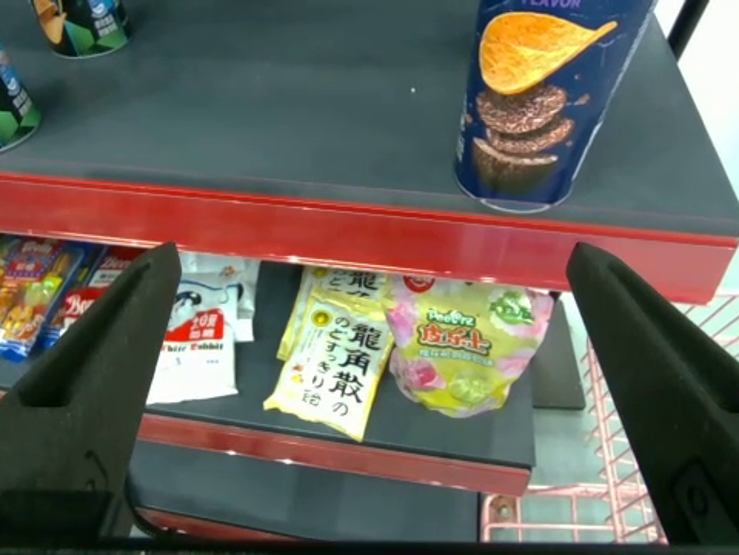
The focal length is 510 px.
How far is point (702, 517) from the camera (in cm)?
7.8
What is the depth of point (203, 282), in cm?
72.2
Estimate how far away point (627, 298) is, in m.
0.10
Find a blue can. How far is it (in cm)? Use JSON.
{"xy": [555, 48], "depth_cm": 19.5}
